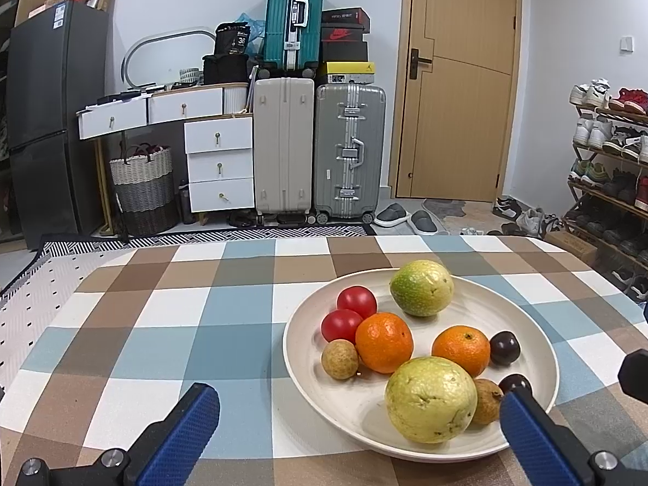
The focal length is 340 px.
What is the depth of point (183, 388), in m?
0.233
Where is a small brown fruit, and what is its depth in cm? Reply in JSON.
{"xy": [339, 357], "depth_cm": 24.3}
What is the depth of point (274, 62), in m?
1.527
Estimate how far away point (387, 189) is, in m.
2.448
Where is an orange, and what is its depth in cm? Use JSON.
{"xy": [384, 339], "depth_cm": 24.2}
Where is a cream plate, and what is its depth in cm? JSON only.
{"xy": [354, 406], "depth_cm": 23.0}
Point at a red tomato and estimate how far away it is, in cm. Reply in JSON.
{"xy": [360, 300], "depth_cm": 30.1}
